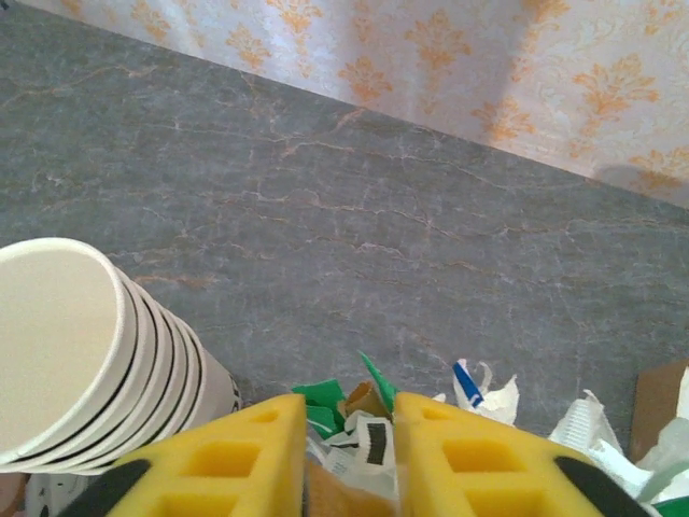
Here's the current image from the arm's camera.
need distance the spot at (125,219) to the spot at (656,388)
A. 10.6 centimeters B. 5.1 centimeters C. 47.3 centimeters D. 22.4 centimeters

C. 47.3 centimeters

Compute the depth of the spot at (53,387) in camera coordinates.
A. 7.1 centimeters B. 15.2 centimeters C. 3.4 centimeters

B. 15.2 centimeters

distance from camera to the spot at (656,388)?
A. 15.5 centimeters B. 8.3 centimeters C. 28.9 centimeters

C. 28.9 centimeters

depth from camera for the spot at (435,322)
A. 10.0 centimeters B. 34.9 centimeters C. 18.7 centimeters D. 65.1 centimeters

B. 34.9 centimeters

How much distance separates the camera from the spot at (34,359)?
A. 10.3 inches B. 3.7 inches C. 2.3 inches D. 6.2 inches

D. 6.2 inches

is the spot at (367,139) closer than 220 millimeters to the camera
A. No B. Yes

A. No

